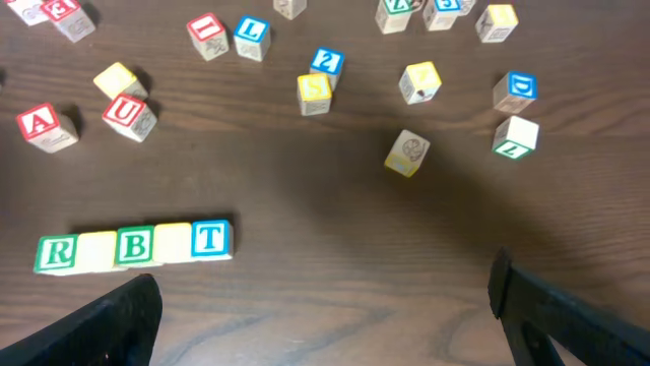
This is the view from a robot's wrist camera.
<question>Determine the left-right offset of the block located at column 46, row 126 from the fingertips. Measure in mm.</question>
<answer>left by 251 mm</answer>
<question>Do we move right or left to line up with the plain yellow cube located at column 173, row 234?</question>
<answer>left</answer>
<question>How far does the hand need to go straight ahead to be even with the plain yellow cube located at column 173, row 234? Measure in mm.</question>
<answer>about 159 mm</answer>
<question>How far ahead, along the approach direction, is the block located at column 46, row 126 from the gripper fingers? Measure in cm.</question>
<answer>about 21.5 cm</answer>
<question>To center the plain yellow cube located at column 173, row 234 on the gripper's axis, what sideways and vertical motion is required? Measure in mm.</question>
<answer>left by 125 mm and down by 82 mm</answer>
